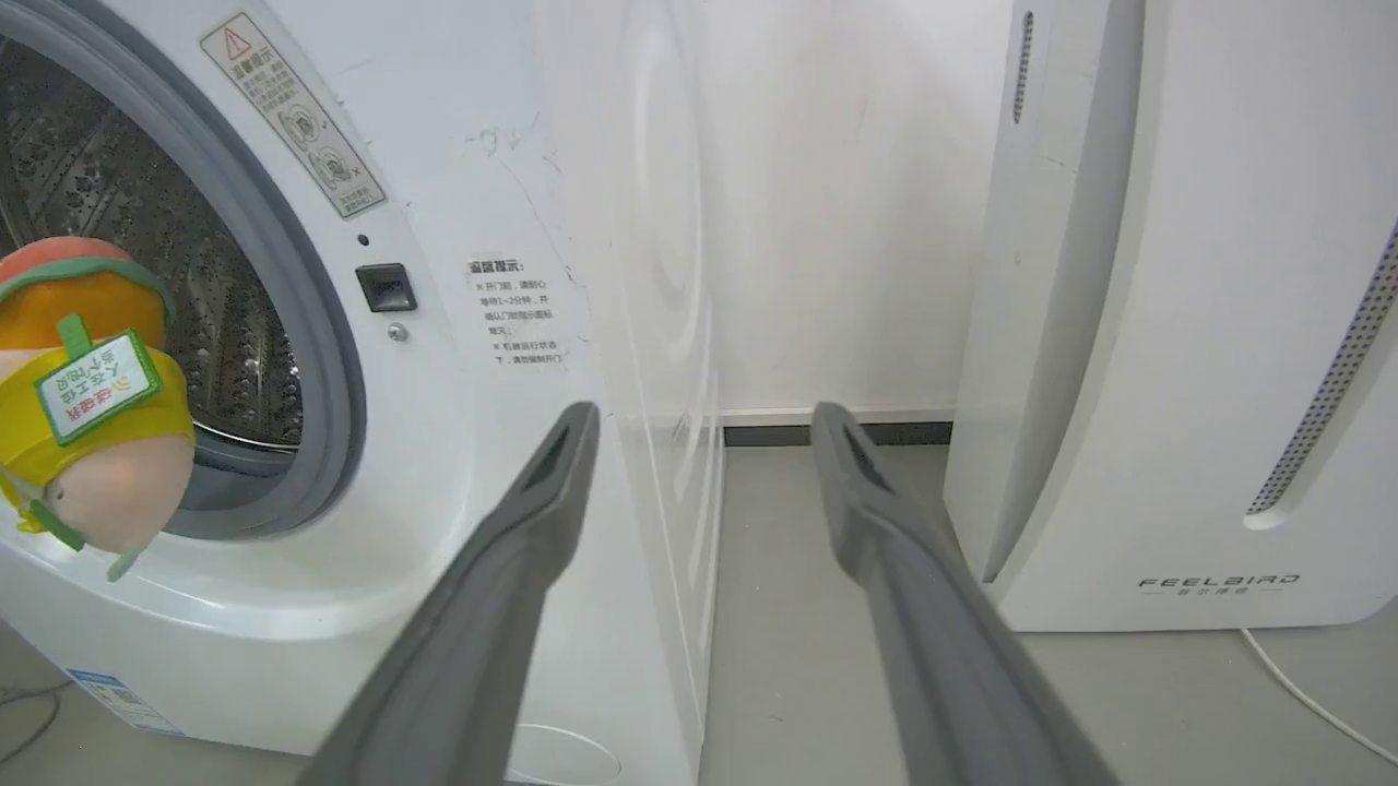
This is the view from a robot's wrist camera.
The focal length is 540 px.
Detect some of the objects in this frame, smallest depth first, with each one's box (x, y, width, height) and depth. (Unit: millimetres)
white washing machine: [0, 0, 722, 785]; 232 mm
white air purifier: [945, 0, 453, 631]; 382 mm

